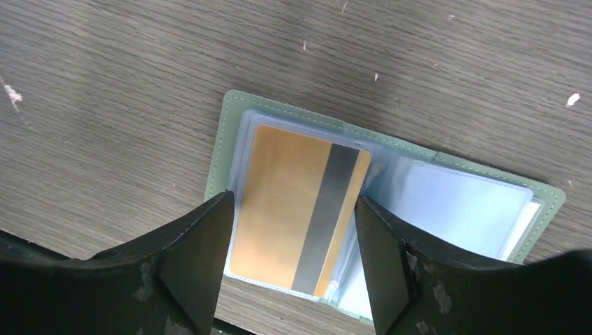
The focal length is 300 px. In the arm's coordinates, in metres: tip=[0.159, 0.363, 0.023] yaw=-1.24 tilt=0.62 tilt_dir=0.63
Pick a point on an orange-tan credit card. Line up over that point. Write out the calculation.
Orange-tan credit card: pixel (286, 196)
Spot straight below the gripper: (291, 202)
Offset right in the image ≈ -0.002 m
Offset up in the image ≈ 0.004 m
Image right, in the arm's axes = (cos(yaw), sin(yaw)) = (cos(-1.24), sin(-1.24)) = (0.325, -0.946)
Image up, in the arm's axes = (-sin(yaw), cos(yaw)) = (0.946, 0.325)
Move = offset right × image right + offset up × image up = -0.002 × (0.325, -0.946) + 0.004 × (0.946, 0.325) = (0.003, 0.003) m
Goal = tip + move = (0.159, 0.363) + (0.003, 0.003) = (0.162, 0.366) m
Length of the move = √(0.003² + 0.003²) = 0.004 m
Lined up before moving (within 0.02 m)? 0.004 < 0.02, so yes
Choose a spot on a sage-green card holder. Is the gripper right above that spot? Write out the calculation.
Sage-green card holder: pixel (231, 133)
Spot straight below the gripper: (291, 202)
Offset right in the image ≈ -0.033 m
Offset up in the image ≈ 0.031 m
Image right, in the arm's axes = (cos(yaw), sin(yaw)) = (cos(-1.24), sin(-1.24)) = (0.325, -0.946)
Image up, in the arm's axes = (-sin(yaw), cos(yaw)) = (0.946, 0.325)
Move = offset right × image right + offset up × image up = -0.033 × (0.325, -0.946) + 0.031 × (0.946, 0.325) = (0.019, 0.041) m
Goal = tip + move = (0.159, 0.363) + (0.019, 0.041) = (0.178, 0.404) m
Length of the move = √(0.019² + 0.041²) = 0.045 m
Lined up (within 0.02 m)? 0.045 ≥ 0.02, so no
